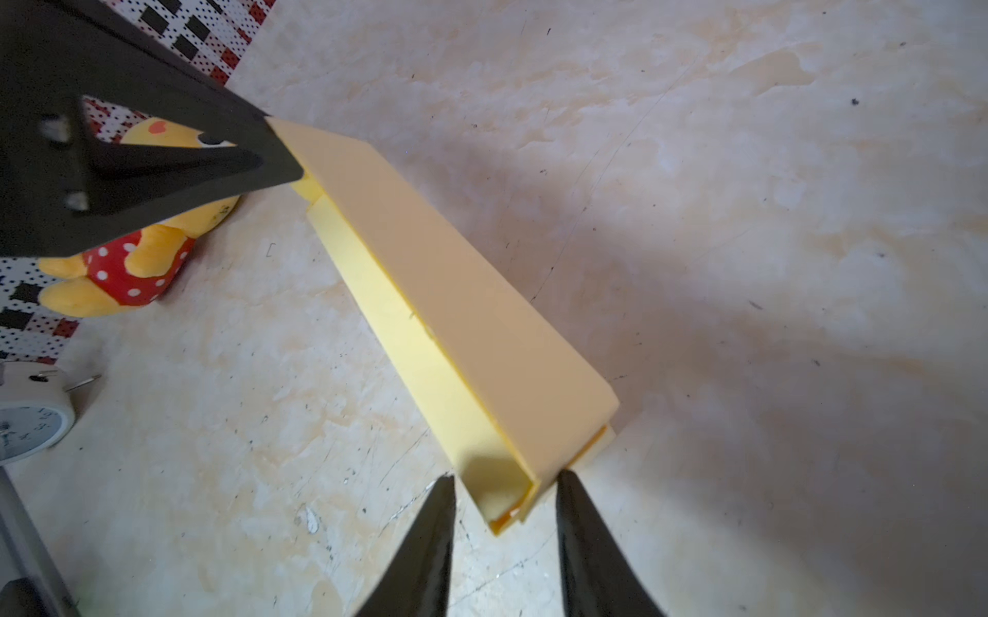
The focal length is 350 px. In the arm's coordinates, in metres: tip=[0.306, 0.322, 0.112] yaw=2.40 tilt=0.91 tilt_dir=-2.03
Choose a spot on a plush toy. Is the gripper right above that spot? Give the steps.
Plush toy: at (121, 273)
Going straight down, the gripper lands at: (562, 475)
Error right in the image ≈ -0.365 m
Error up in the image ≈ 0.151 m
Image right, in the arm's axes = (cos(yaw), sin(yaw)) = (cos(2.40), sin(2.40)) = (-0.737, 0.675)
Image up, in the arm's axes = (-sin(yaw), cos(yaw)) = (-0.675, -0.737)
Move = error right × image right + error up × image up = -0.365 × (-0.737, 0.675) + 0.151 × (-0.675, -0.737) = (0.167, -0.358) m
Target = tip + move = (0.306, 0.322) + (0.167, -0.358) = (0.473, -0.036) m
Distance to move = √(0.167² + (-0.358)²) = 0.395 m
Lined up (within 0.02 m)? 0.395 ≥ 0.02, so no
